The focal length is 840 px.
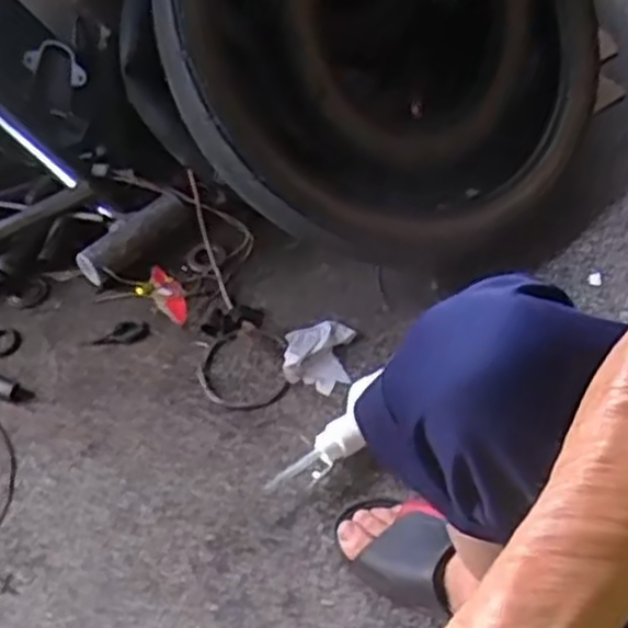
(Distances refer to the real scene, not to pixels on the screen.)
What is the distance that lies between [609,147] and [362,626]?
2.419 feet

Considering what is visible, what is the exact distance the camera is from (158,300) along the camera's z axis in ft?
3.347

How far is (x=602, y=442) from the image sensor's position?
31.1cm

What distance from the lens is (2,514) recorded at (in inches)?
33.50

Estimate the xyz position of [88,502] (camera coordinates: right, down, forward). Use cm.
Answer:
(-22.8, 19.0, 85.2)

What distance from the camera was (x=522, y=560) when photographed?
0.951ft

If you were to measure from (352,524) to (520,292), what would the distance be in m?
0.452

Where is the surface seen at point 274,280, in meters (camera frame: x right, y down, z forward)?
(-0.049, -0.042, 1.027)

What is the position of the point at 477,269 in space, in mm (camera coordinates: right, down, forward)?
(190, -53, 978)

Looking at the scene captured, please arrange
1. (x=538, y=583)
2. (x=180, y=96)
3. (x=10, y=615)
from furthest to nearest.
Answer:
(x=180, y=96)
(x=10, y=615)
(x=538, y=583)

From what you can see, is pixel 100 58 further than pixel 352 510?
Yes

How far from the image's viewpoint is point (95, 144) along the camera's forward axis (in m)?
1.192

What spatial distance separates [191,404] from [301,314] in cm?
17.3

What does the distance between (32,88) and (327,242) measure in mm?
557

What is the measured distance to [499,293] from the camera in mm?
388

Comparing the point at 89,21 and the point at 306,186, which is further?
the point at 89,21

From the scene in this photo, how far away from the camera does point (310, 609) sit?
2.519 feet

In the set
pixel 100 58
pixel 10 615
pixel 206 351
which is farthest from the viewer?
pixel 100 58

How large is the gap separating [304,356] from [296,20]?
379 millimetres

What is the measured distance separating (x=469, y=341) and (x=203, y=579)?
0.508 m

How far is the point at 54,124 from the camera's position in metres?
1.203

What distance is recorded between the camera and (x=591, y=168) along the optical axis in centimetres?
111.3

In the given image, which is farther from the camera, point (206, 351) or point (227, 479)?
point (206, 351)
